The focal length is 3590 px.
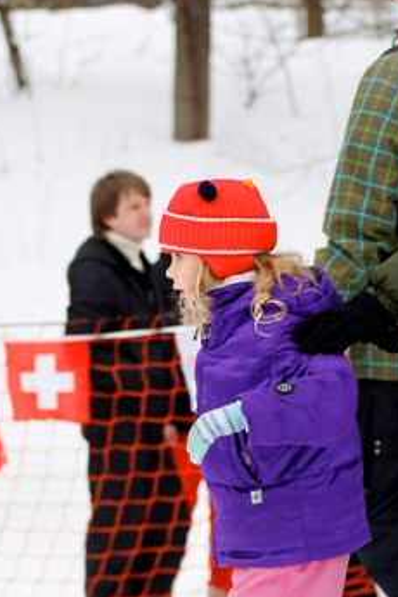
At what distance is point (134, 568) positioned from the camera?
14.5 meters

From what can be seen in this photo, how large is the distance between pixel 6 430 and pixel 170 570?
10317 millimetres

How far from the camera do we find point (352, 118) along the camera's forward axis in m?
9.10

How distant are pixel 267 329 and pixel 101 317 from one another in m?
7.70

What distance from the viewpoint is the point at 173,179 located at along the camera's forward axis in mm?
33528

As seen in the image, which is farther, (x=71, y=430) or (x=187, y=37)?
(x=187, y=37)

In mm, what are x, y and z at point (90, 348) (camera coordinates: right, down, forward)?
(-428, 199, 14205)

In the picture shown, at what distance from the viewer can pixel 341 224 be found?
9059mm

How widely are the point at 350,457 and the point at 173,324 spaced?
876 centimetres

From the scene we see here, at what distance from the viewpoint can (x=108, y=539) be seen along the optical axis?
14236mm

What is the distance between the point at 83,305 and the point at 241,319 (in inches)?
298

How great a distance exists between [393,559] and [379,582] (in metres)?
0.16

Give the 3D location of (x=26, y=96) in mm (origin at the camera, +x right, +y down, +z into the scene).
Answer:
(-1771, -2081, 36983)

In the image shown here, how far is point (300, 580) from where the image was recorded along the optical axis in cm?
669

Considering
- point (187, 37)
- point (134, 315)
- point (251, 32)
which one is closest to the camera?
point (134, 315)

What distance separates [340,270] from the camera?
899 cm

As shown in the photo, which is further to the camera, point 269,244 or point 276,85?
point 276,85

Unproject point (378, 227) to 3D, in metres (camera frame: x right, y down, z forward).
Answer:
(0.45, -0.18, 9.04)

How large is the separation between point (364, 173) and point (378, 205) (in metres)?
0.09

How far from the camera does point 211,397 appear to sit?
668 centimetres

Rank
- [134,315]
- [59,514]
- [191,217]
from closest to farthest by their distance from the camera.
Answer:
1. [191,217]
2. [134,315]
3. [59,514]

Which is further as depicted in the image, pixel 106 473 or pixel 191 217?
pixel 106 473

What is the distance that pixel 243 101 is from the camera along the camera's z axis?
37.6 metres
